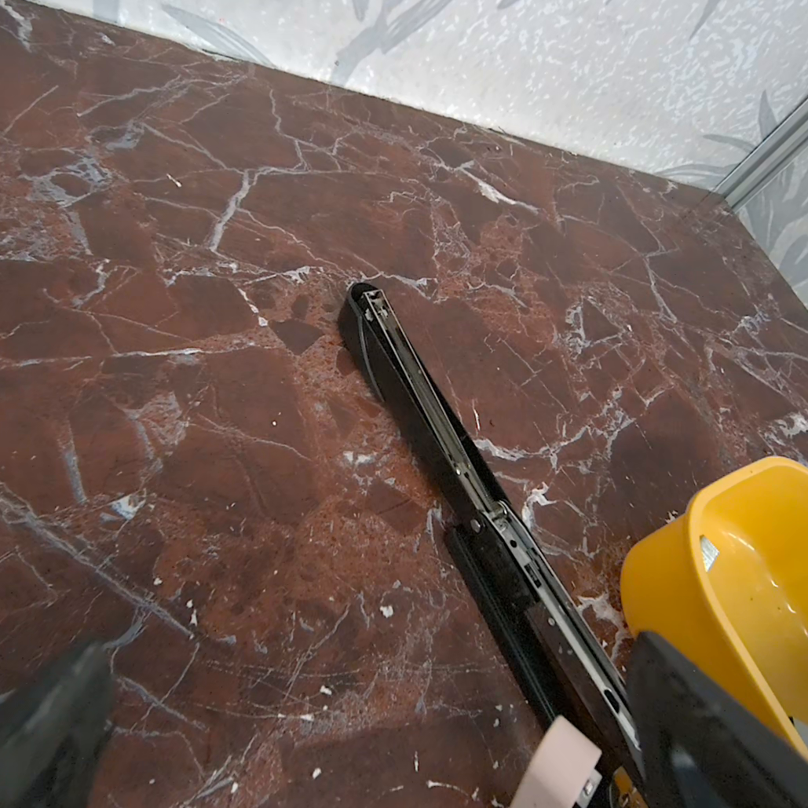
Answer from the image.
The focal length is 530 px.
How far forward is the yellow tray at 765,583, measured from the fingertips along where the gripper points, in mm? Around 185 millimeters to go.
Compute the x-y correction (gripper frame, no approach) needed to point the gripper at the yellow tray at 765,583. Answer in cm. Move the gripper 26.4 centimeters right and 18.9 centimeters down.
